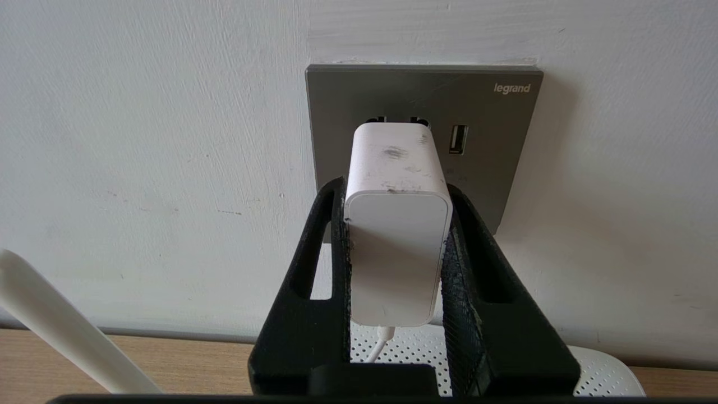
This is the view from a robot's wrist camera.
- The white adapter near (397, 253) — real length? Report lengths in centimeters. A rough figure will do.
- 7 centimeters.
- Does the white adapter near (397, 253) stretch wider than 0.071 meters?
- No.
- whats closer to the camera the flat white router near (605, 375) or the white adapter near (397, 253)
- The white adapter.
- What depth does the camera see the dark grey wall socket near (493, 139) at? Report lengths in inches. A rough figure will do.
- 6 inches.
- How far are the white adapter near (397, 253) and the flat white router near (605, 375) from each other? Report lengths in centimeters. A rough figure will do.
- 17 centimeters.
